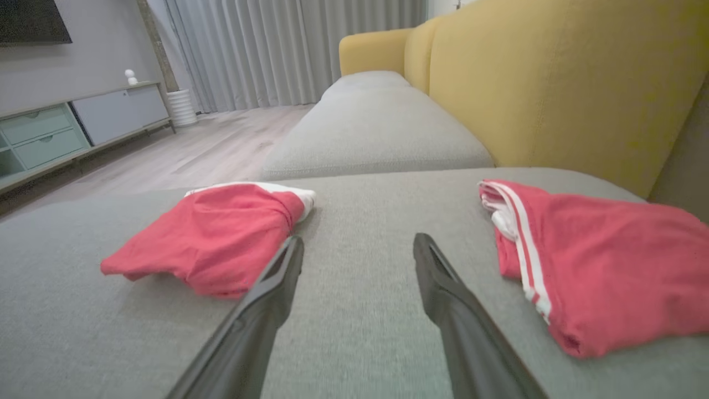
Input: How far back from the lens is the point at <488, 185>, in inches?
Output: Roughly 11.4 inches.
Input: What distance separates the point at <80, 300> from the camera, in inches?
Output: Somewhere near 9.5 inches.
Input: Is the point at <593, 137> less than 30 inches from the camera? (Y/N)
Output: Y
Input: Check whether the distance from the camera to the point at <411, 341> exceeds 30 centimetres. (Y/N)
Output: N
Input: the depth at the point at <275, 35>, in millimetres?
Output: Somewhere near 3206 millimetres.
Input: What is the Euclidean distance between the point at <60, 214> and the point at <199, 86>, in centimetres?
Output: Roughly 387.4 centimetres in a straight line.
